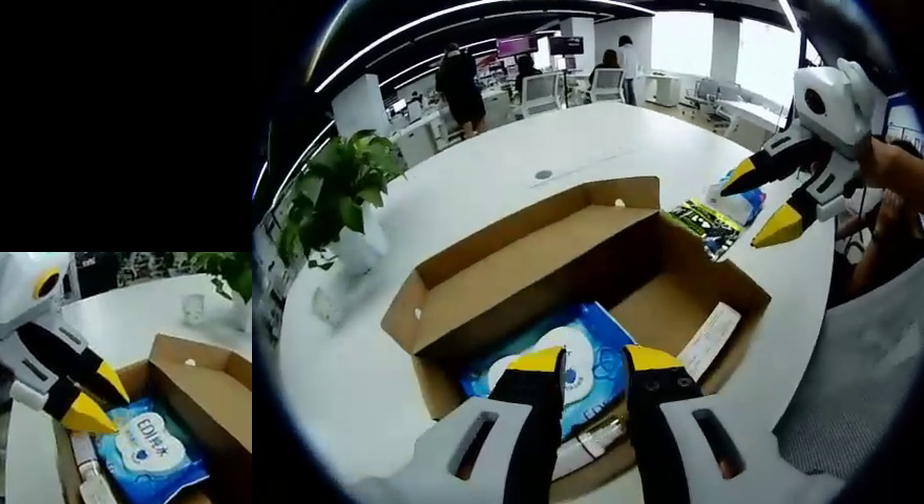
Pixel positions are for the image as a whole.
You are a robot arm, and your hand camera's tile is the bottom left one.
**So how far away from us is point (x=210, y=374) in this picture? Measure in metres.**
~0.406 metres

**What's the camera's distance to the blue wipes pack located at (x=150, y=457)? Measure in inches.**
~11.7 inches

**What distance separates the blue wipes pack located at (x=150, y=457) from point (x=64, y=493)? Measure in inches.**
~5.2 inches

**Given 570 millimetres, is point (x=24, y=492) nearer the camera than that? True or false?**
true

